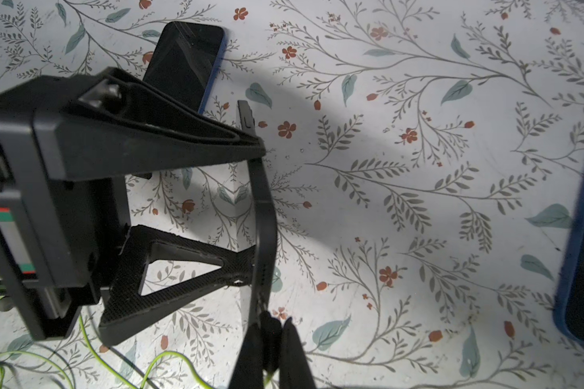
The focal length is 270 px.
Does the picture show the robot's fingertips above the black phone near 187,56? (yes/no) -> No.
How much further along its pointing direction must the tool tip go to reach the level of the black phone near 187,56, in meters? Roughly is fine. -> 0.23 m forward.
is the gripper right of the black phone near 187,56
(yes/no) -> yes
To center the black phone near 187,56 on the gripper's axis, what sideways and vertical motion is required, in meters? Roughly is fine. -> 0.09 m left; 0.08 m up.
